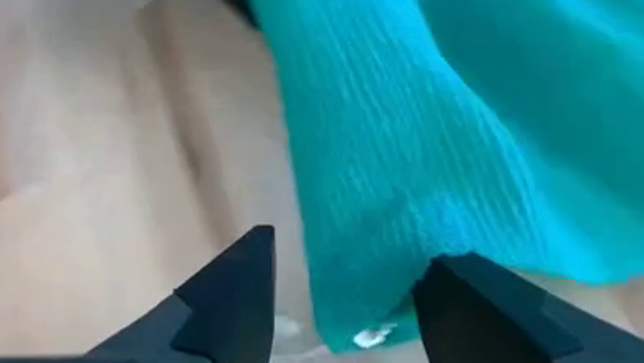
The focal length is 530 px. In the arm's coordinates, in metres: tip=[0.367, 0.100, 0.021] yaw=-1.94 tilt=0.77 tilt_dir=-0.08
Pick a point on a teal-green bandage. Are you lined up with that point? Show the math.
Teal-green bandage: pixel (546, 107)
Going straight down, the gripper lands at: (348, 245)
Error right in the image ≈ 0.046 m
Error up in the image ≈ 0.036 m
Image right, in the arm's axes = (cos(yaw), sin(yaw)) = (cos(-1.94), sin(-1.94)) = (-0.361, -0.933)
Image up, in the arm's axes = (-sin(yaw), cos(yaw)) = (0.933, -0.361)
Move = error right * image right + error up * image up = 0.046 * (-0.361, -0.933) + 0.036 * (0.933, -0.361) = (0.017, -0.056) m
Target = tip + move = (0.367, 0.100) + (0.017, -0.056) = (0.384, 0.044) m
Length of the move = sqrt(0.017^2 + (-0.056)^2) = 0.059 m
Lined up (within 0.02 m)? 0.059 >= 0.02, so no
